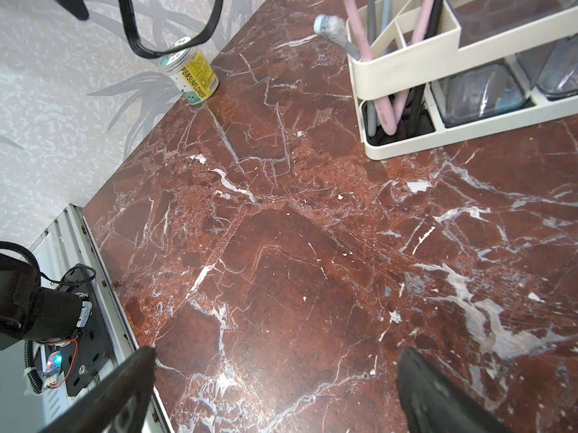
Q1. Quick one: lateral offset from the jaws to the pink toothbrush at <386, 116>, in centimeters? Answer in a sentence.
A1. With respect to the gripper tips, the lateral displacement of the pink toothbrush at <386, 116> is 11.5 cm right.

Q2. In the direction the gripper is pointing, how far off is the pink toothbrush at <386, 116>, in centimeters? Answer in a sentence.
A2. Measured along the approach axis, the fingertips are short of the pink toothbrush at <386, 116> by 20.7 cm.

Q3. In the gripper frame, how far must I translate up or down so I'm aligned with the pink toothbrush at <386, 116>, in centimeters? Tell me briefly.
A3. Move 6.3 cm up.

